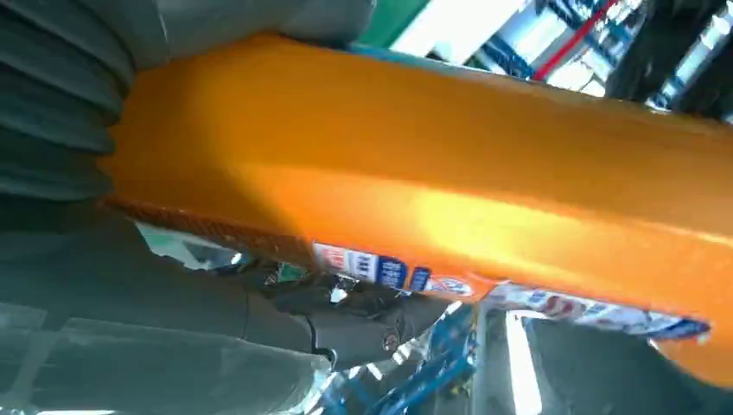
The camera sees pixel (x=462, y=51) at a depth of 41 inches.
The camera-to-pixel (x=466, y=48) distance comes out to 42 inches.
